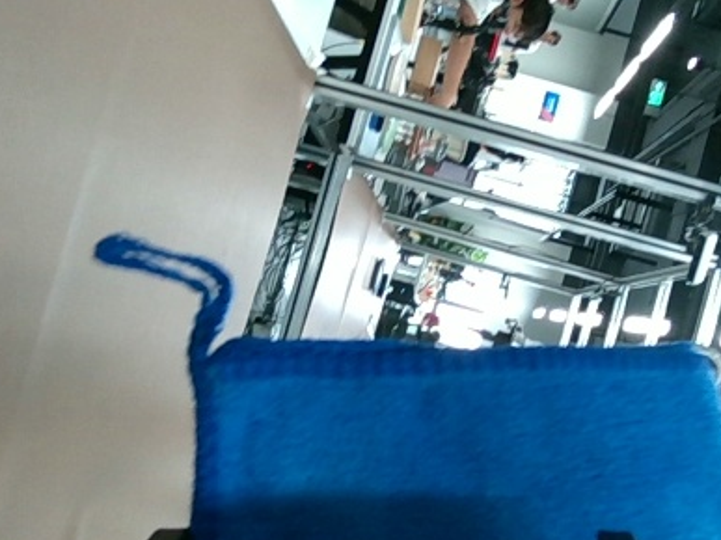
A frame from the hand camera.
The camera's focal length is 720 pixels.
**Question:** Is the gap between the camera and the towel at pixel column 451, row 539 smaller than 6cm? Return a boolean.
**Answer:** False

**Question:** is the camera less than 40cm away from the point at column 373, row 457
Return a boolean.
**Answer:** True

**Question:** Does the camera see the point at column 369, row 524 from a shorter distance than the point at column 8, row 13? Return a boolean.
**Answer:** True

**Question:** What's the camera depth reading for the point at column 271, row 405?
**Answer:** ~15.5cm

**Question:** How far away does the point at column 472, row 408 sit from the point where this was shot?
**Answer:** ~15.6cm

